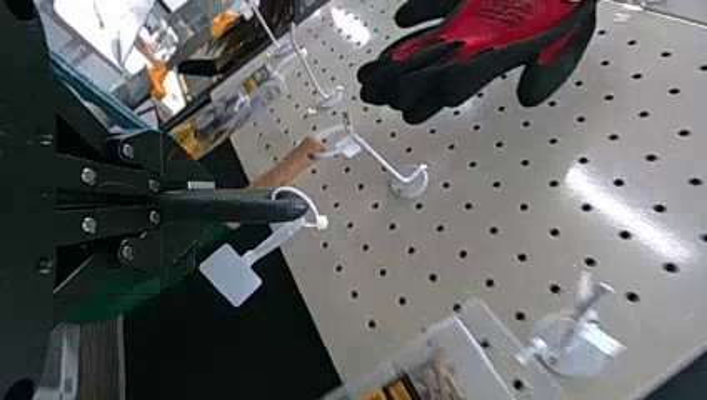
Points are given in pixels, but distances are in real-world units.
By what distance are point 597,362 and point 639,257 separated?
0.072 meters

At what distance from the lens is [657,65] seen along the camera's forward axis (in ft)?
0.950

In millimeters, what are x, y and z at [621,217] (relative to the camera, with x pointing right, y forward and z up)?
(177, 243, -13)

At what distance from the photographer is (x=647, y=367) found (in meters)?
0.199

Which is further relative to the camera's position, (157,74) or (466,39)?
(157,74)

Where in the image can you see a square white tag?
[232, 275]

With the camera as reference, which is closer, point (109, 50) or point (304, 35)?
point (304, 35)

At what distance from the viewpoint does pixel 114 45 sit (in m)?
1.217

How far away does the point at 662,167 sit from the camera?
0.815 ft

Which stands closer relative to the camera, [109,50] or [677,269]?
[677,269]

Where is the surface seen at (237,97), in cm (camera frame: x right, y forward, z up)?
(-12.9, 38.4, 10.7)

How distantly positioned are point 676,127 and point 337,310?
0.286 metres

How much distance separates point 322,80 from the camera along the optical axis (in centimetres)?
46.7

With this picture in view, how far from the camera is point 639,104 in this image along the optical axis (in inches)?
10.99

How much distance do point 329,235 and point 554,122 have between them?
0.712 feet

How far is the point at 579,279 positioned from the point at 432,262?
0.098 meters

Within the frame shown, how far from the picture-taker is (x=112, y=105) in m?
0.251

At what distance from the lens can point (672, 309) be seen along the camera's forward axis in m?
0.207
